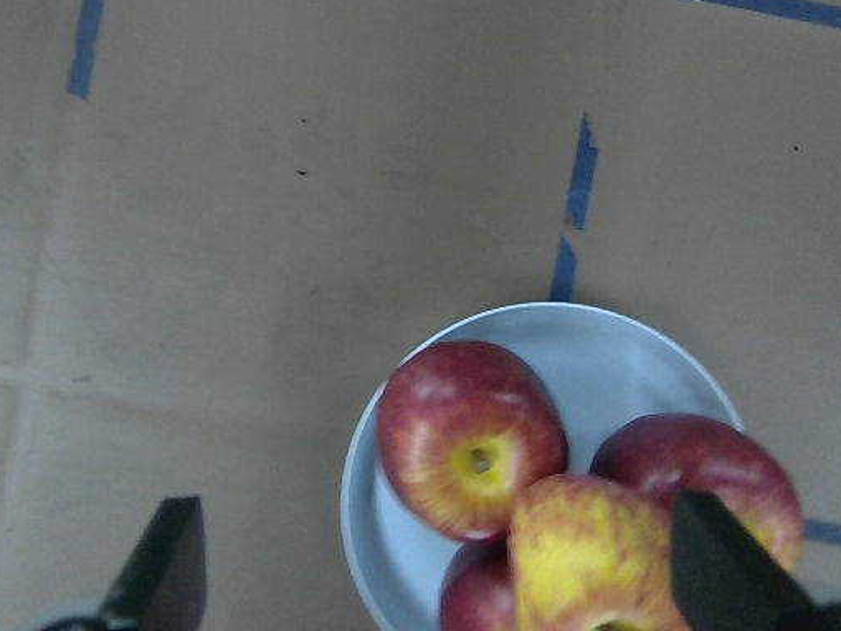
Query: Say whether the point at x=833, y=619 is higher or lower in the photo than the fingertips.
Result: lower
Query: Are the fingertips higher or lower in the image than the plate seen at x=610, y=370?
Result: lower
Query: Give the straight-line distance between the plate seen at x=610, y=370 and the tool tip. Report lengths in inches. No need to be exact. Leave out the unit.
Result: 8
